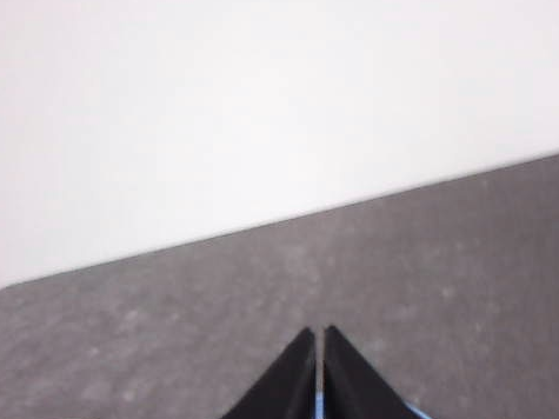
Given 47 inches, is point (x=293, y=243) nearer the camera than that?
yes
Given 40 inches, is point (x=245, y=255) nearer the camera than that?
yes
Given 11 inches, is point (x=466, y=293) nearer the camera than that?
no
Given 40 inches, is point (x=473, y=311) nearer the camera than that?
yes
Given 78 inches, is point (x=170, y=180) nearer the camera than that?
yes
Given 9 inches, is point (x=299, y=377) nearer the camera than that?
yes
